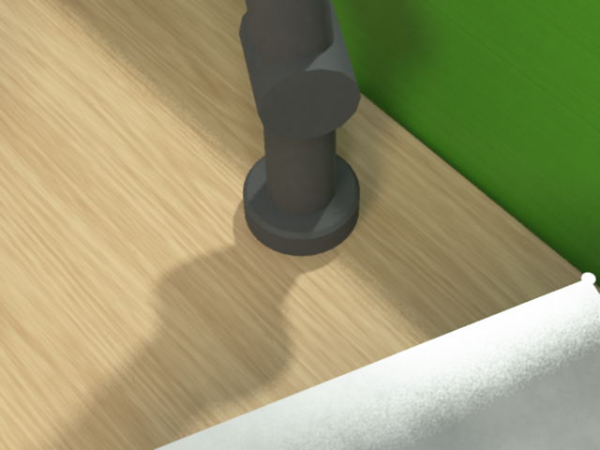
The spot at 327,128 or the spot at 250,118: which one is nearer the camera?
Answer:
The spot at 327,128.
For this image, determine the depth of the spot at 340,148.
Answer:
1.170 m.
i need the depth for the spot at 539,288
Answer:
1.076 m.
